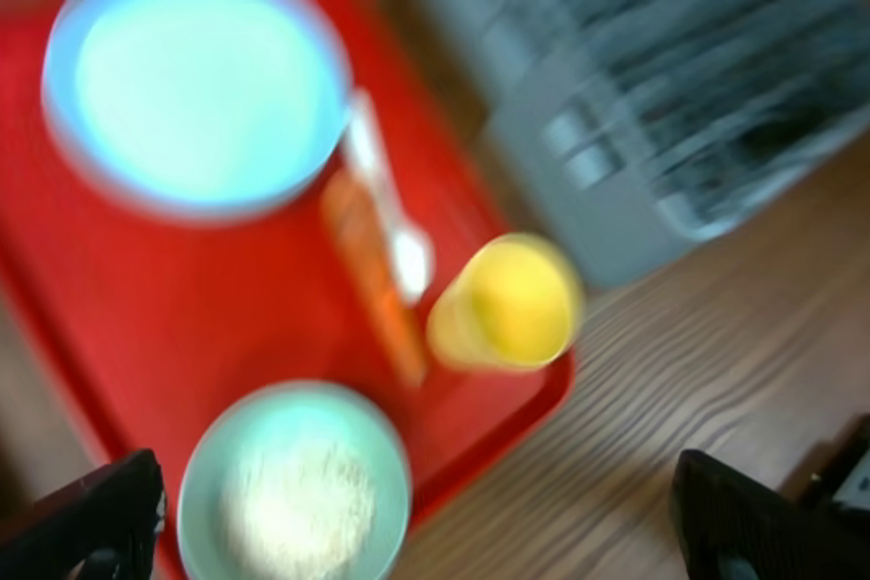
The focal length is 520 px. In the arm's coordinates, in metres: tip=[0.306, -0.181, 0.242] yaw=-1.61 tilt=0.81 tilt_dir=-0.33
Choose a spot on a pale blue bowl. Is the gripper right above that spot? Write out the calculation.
Pale blue bowl: pixel (311, 410)
Spot straight below the gripper: (303, 463)
Offset right in the picture ≈ 0.002 m
Offset up in the picture ≈ 0.031 m
Picture right, in the arm's axes = (cos(yaw), sin(yaw)) = (cos(-1.61), sin(-1.61)) = (-0.039, -0.999)
Picture up, in the arm's axes = (-sin(yaw), cos(yaw)) = (0.999, -0.039)
Move = offset right × picture right + offset up × picture up = 0.002 × (-0.039, -0.999) + 0.031 × (0.999, -0.039) = (0.031, -0.003) m
Target = tip + move = (0.306, -0.181) + (0.031, -0.003) = (0.337, -0.184) m
Length of the move = √(0.031² + (-0.003)²) = 0.031 m
Lined up (within 0.02 m)? 0.031 ≥ 0.02, so no
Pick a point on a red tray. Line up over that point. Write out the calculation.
Red tray: pixel (179, 314)
Spot straight below the gripper: (303, 463)
Offset right in the picture ≈ -0.081 m
Offset up in the picture ≈ 0.087 m
Picture right, in the arm's axes = (cos(yaw), sin(yaw)) = (cos(-1.61), sin(-1.61)) = (-0.039, -0.999)
Picture up, in the arm's axes = (-sin(yaw), cos(yaw)) = (0.999, -0.039)
Move = offset right × picture right + offset up × picture up = -0.081 × (-0.039, -0.999) + 0.087 × (0.999, -0.039) = (0.090, 0.078) m
Target = tip + move = (0.306, -0.181) + (0.090, 0.078) = (0.396, -0.103) m
Length of the move = √(0.090² + 0.078²) = 0.119 m
Lined up before the move (within 0.02 m)? 0.119 ≥ 0.02, so no
